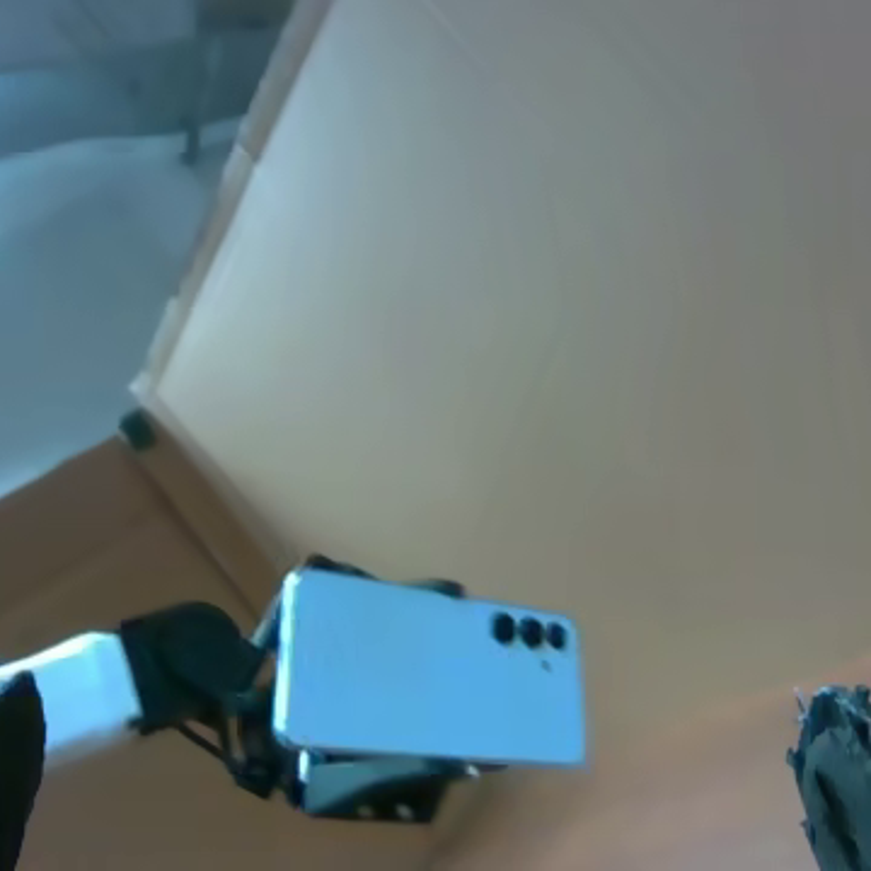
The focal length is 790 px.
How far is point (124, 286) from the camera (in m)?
3.528
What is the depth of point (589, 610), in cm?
87.2
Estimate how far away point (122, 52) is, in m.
3.153
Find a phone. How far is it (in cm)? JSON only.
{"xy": [434, 676], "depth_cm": 33.0}
